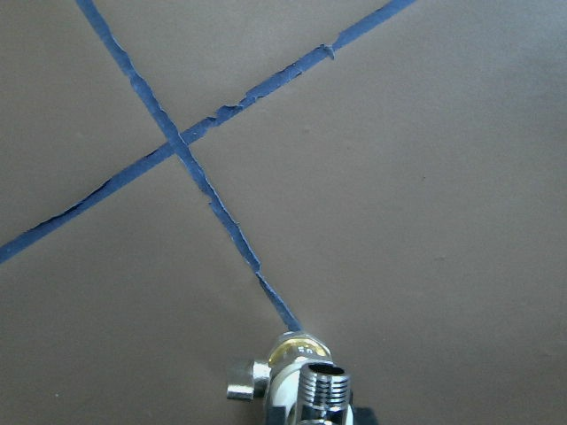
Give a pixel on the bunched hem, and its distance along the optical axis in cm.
I can't see the bunched hem here.
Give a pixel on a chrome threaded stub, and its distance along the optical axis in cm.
325,383, 14 centimetres
